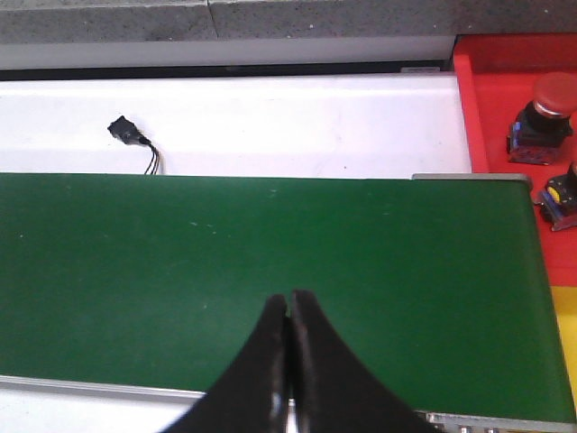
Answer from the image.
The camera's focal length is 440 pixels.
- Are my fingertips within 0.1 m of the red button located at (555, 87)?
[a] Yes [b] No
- [b] No
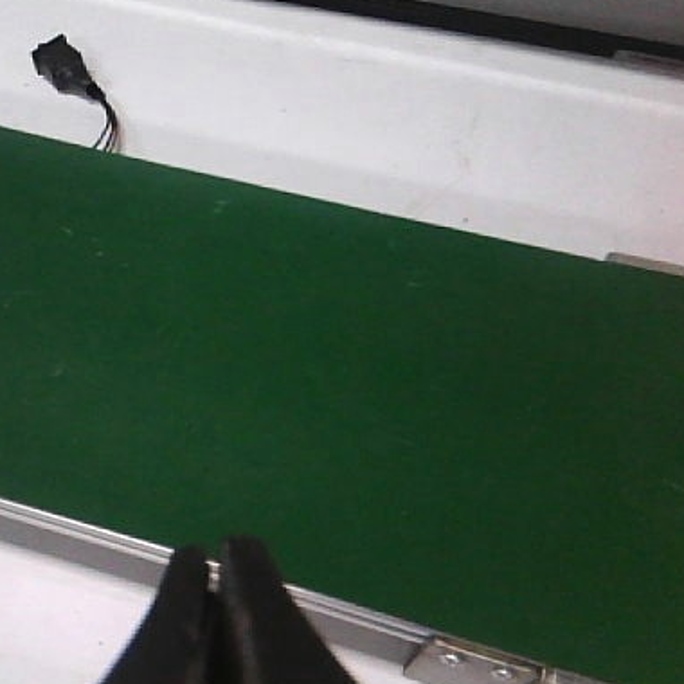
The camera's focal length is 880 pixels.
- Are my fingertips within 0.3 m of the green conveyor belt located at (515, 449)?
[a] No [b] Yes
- [b] Yes
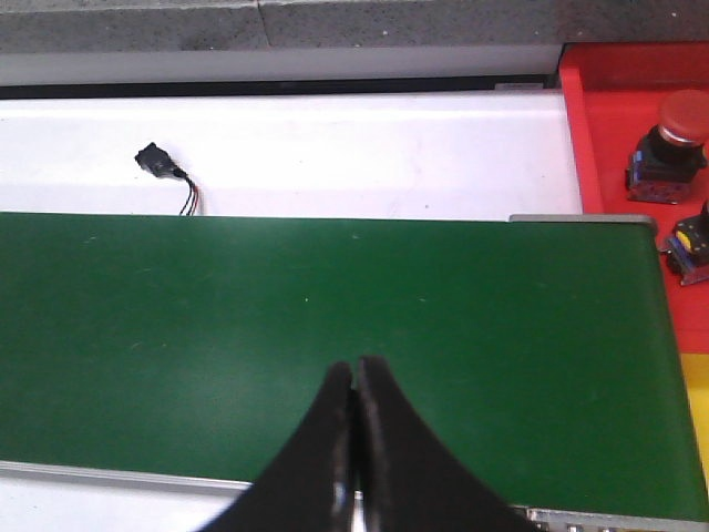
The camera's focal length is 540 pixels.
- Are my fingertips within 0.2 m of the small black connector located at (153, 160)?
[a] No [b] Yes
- [a] No
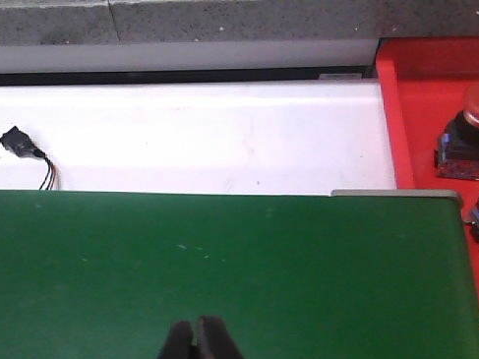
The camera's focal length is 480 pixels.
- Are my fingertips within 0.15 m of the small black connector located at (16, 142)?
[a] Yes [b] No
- [b] No
